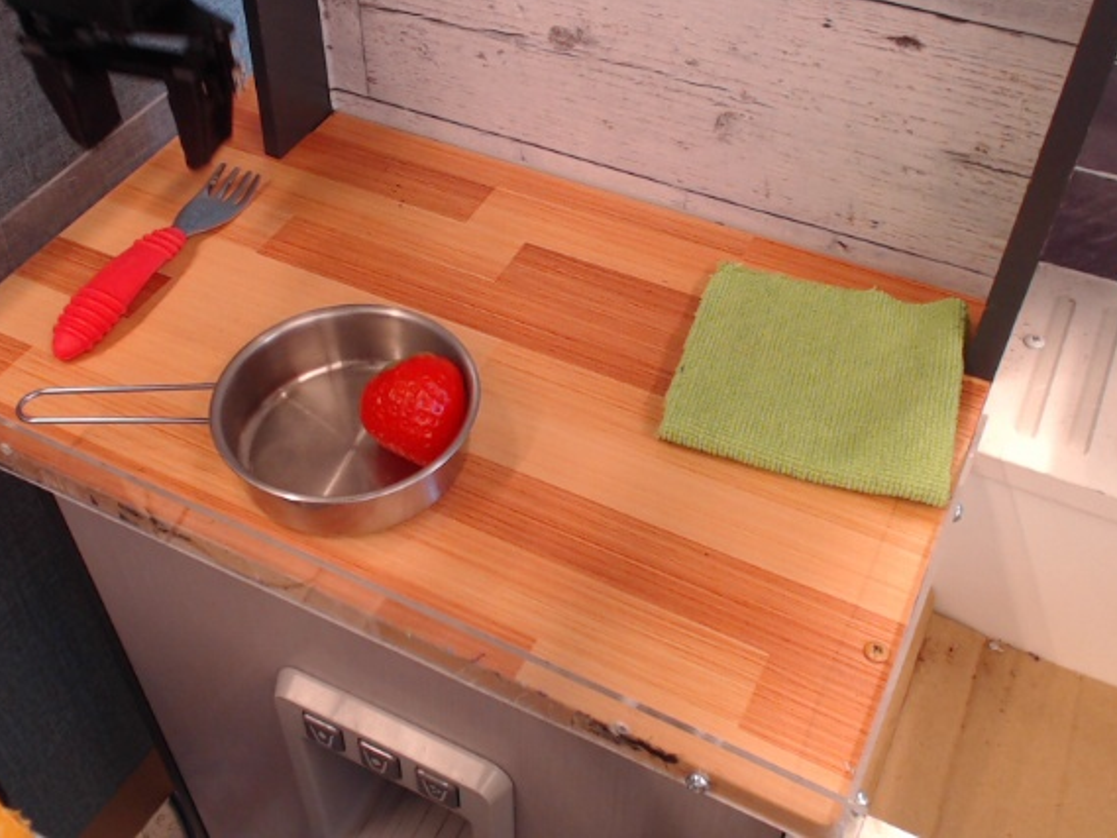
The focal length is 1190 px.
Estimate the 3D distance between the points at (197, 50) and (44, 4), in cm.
6.6
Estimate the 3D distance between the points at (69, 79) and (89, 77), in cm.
1.6
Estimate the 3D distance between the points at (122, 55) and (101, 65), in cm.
1.4
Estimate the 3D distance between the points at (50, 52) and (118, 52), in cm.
2.8
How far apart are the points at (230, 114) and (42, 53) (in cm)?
7.8
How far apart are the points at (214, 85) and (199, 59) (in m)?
0.012
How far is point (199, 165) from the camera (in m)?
0.506
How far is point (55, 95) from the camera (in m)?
0.501
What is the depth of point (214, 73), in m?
0.477
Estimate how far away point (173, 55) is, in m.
0.486
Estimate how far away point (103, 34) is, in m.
0.469
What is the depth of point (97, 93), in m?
0.519
